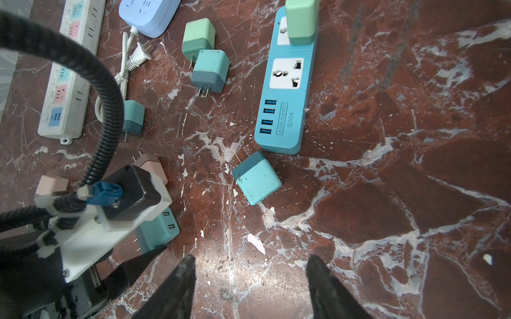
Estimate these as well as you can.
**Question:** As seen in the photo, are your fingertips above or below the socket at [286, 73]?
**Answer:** In the photo, the fingertips are below the socket at [286, 73].

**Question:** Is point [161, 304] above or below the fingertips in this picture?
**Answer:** Point [161, 304] appears below the fingertips in the picture.

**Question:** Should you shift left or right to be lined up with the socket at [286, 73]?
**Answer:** Going by the photo, right.

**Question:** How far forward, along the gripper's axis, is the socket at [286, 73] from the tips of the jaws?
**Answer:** Something like 16 centimetres.

